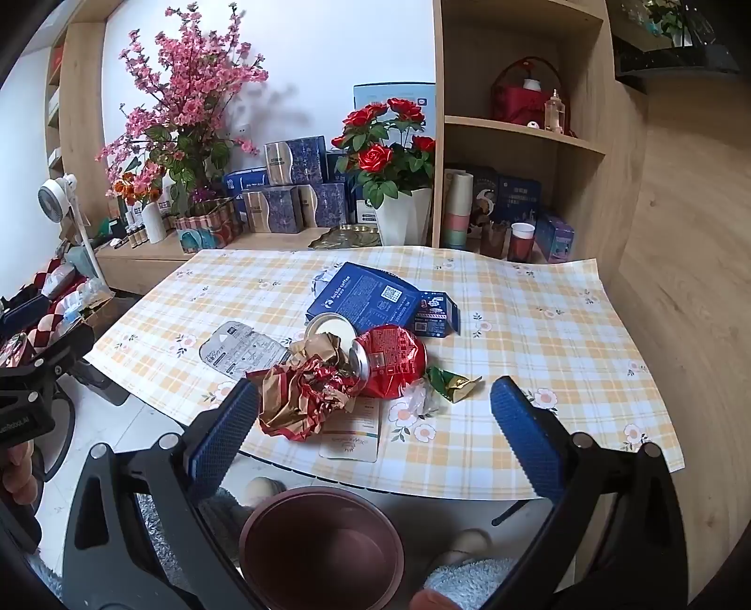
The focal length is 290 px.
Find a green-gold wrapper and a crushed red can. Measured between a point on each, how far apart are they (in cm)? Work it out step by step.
Green-gold wrapper: at (453, 382), depth ≈ 36.7 cm
Crushed red can: at (392, 359), depth ≈ 38.3 cm
Offset in the image plane ≈ 8.7 cm
Depth offset = 38.3 − 36.7 = 1.6 cm
Total distance = √(offset in the image plane² + depth offset²) = √(8.7² + 1.6²) = 8.8 cm
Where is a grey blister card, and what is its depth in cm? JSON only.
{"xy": [240, 349], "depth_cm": 37.9}
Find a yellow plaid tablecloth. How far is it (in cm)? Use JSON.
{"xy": [540, 338], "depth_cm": 46.1}
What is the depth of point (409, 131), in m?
0.671
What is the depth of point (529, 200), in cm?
82.6
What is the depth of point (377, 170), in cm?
58.0
